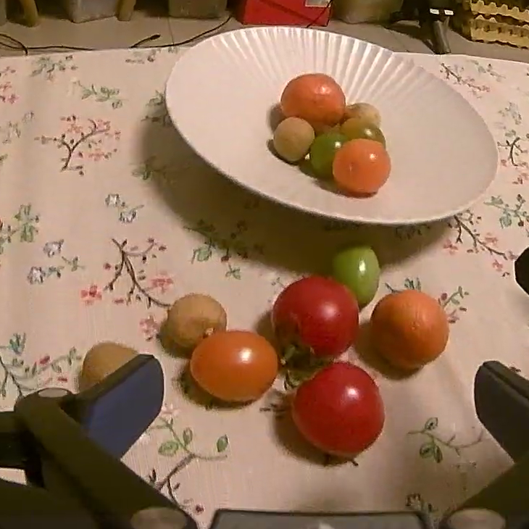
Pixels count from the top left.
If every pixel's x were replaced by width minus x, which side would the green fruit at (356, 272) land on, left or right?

left

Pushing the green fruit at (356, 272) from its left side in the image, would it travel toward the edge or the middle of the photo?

the edge

